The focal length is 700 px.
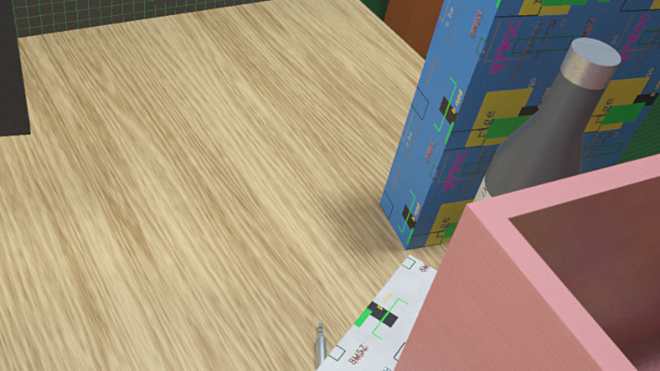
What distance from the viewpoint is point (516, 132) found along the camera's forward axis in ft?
1.554

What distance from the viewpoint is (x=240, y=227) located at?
582 mm

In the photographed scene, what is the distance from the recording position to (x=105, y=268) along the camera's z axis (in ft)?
1.732

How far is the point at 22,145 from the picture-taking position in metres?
0.606

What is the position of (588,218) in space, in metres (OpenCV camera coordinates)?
(0.131, 0.017, 0.358)

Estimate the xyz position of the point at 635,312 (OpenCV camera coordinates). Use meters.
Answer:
(0.220, 0.092, 0.507)

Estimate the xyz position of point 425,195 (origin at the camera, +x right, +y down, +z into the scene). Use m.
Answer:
(0.075, 0.008, 0.553)

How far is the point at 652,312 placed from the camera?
528 mm

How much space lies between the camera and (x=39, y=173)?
586 mm

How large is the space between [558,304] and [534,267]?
0.064ft

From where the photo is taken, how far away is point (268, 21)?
2.705 ft

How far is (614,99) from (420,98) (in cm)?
15.3

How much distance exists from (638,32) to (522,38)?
0.102 m

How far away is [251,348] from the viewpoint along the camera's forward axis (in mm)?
500

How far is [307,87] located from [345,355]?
1.162ft

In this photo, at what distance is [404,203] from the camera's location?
1.927ft

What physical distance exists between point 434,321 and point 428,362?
0.092 ft
